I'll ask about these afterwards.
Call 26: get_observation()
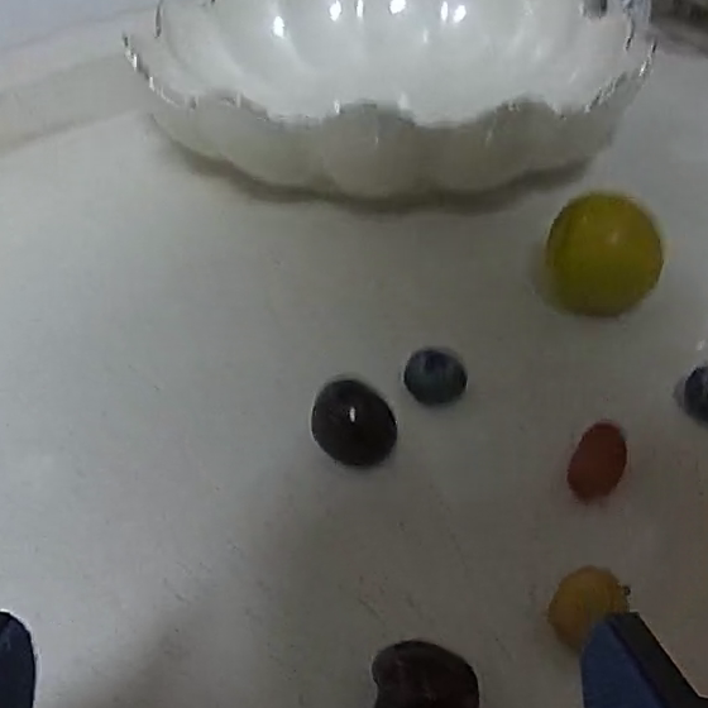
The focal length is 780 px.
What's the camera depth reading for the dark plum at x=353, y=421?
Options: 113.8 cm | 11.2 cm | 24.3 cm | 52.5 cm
24.3 cm
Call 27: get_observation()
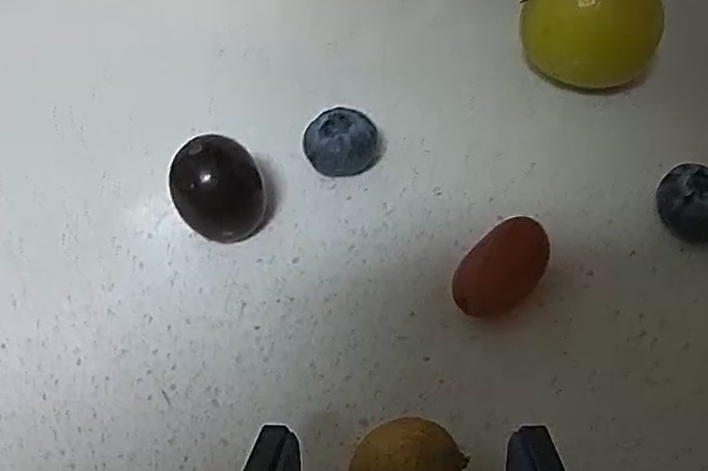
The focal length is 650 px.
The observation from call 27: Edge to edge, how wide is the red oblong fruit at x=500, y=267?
1.8 cm.
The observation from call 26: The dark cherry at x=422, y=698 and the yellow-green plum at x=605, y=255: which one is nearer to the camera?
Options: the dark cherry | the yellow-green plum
the dark cherry
